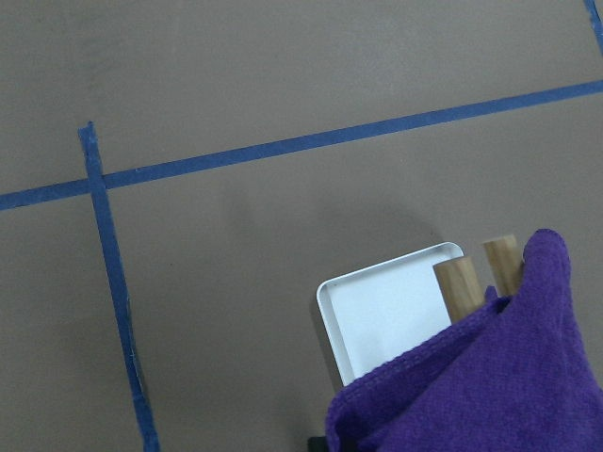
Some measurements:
What distance is the spot at pixel (59, 139) from the camera at?
Answer: The depth of the spot at pixel (59, 139) is 28.4 centimetres.
Which one is less deep in the scene, the spot at pixel (99, 68) or the spot at pixel (453, 396)?
Answer: The nearer to the camera, of the spot at pixel (99, 68) and the spot at pixel (453, 396), is the spot at pixel (453, 396).
Ranking the spot at pixel (368, 48) and the spot at pixel (415, 412) by distance from the camera, which comes out farther?
Answer: Looking at the spot at pixel (368, 48) and the spot at pixel (415, 412), the one further back is the spot at pixel (368, 48).
Let me know the depth of the spot at pixel (40, 249).
Answer: The depth at the spot at pixel (40, 249) is 27.5 centimetres.
